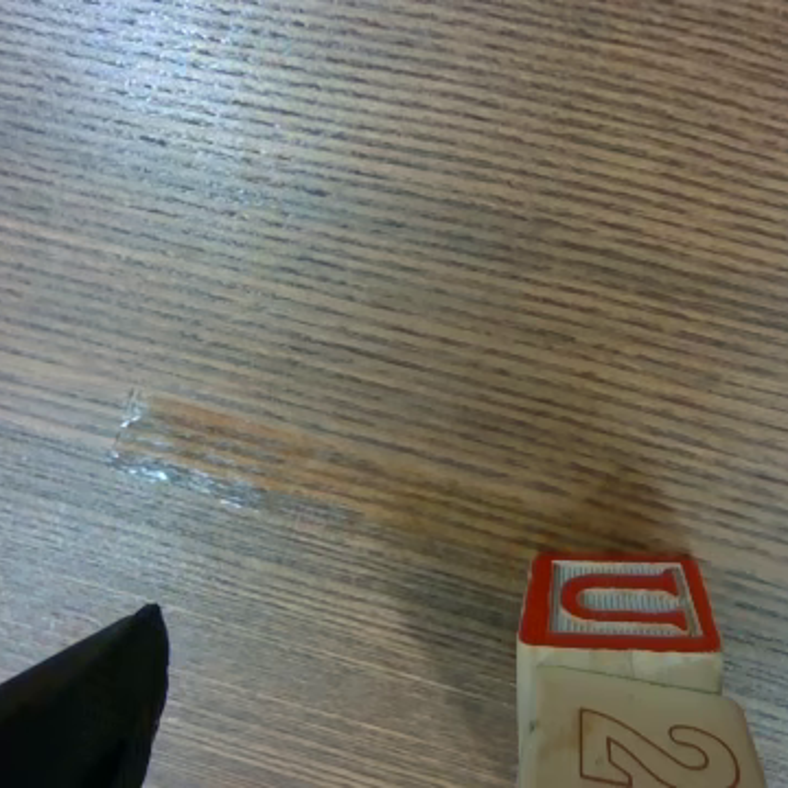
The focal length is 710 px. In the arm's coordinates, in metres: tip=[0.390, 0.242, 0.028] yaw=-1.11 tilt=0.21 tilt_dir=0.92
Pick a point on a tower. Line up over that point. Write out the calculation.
Tower: at (616, 607)
Where the gripper would land: (514, 532)
Error right in the image: about 0.018 m
Error up in the image: about -0.004 m
Image right, in the arm's axes = (cos(yaw), sin(yaw)) = (cos(-1.11), sin(-1.11)) = (0.445, -0.896)
Image up, in the arm's axes = (-sin(yaw), cos(yaw)) = (0.896, 0.445)
Move = error right * image right + error up * image up = 0.018 * (0.445, -0.896) + (-0.004) * (0.896, 0.445) = (0.004, -0.018) m
Target = tip + move = (0.390, 0.242) + (0.004, -0.018) = (0.394, 0.224) m
Length of the move = sqrt(0.004^2 + (-0.018)^2) = 0.018 m
Lined up already (within 0.02 m)? 0.018 < 0.02, so yes
